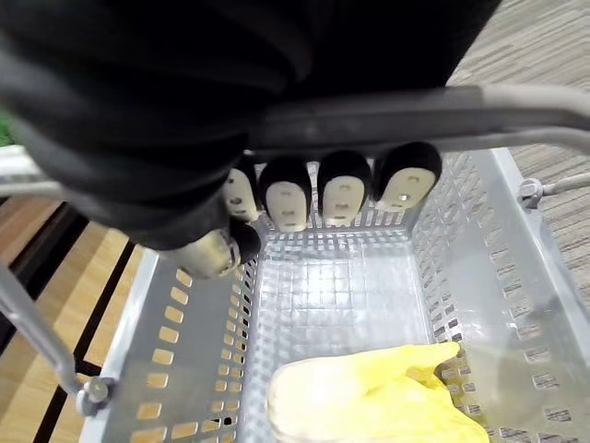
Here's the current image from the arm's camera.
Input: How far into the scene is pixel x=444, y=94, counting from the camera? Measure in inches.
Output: 2.5 in
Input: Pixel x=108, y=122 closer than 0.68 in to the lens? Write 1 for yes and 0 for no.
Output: 0
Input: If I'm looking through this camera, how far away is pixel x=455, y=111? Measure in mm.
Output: 65 mm
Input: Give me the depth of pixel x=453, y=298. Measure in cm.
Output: 25.0 cm
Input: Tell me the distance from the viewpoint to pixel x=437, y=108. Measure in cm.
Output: 6.5 cm
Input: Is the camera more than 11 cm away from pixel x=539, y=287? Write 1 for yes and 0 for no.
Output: 1
